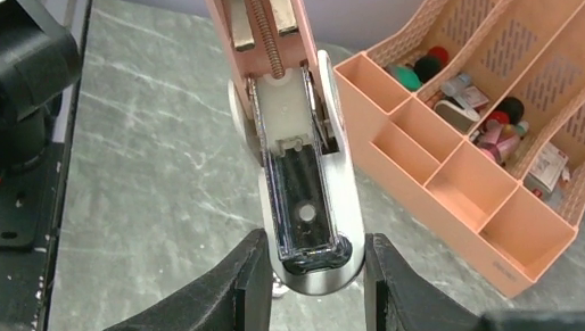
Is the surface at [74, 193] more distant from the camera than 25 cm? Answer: Yes.
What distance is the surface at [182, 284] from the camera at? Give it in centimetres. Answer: Depth: 43.6 cm.
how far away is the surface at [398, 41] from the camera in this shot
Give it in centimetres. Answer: Estimated at 69.2 cm.
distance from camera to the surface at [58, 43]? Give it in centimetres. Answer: Roughly 37.7 cm.
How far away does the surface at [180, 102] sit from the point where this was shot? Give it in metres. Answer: It's about 0.573 m away.
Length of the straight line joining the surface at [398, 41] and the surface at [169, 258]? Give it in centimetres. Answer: Straight line: 44.0 cm.
